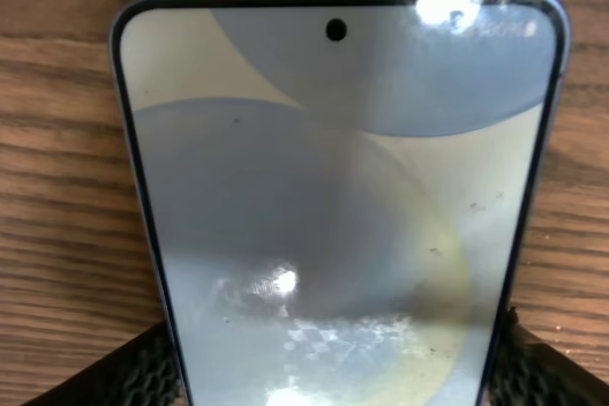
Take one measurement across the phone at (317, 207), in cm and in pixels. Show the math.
Physical size ≈ 7.1 cm
Endpoints: (142, 207), (527, 207)
Size in the image = 527 − 142 = 385 px
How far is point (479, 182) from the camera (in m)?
0.065
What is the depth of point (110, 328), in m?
0.096
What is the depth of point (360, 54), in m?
0.056
